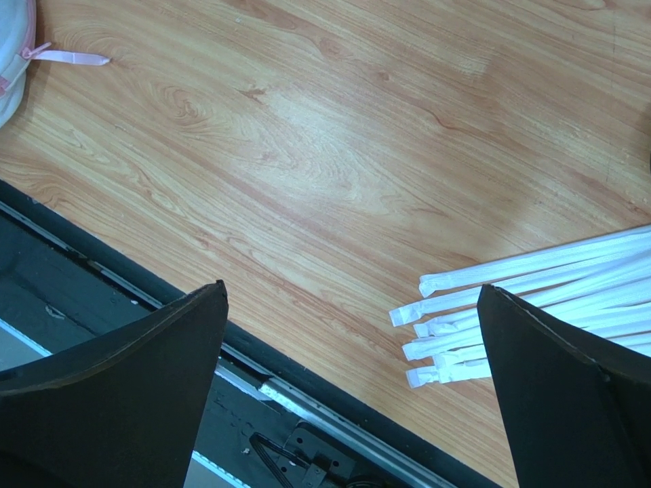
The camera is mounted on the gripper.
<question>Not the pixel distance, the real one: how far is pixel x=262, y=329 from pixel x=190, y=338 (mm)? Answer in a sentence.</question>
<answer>The distance is about 305 mm.</answer>
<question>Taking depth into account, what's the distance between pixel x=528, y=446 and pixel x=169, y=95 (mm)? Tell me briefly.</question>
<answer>Approximately 397 mm.</answer>
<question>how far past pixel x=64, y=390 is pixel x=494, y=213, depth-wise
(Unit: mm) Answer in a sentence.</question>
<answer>Pixel x=494, y=213 is 259 mm farther back.</answer>
